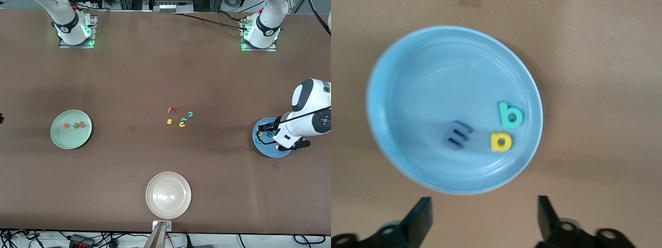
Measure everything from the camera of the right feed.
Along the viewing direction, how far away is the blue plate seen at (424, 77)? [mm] 228 millimetres
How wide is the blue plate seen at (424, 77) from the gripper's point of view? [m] 0.196 metres
